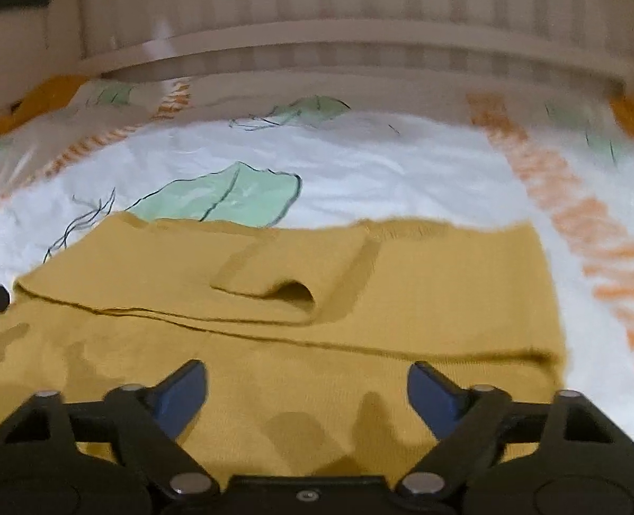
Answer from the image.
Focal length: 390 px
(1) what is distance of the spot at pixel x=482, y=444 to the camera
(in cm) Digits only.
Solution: 6.5
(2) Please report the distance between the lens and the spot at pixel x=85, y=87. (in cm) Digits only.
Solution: 97.1
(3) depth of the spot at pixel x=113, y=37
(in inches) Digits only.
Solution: 40.2
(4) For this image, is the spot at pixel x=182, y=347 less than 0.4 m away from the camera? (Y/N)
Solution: Y
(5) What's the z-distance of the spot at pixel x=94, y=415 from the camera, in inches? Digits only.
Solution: 2.9
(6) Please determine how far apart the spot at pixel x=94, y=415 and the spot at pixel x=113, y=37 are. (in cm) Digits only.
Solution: 136.1
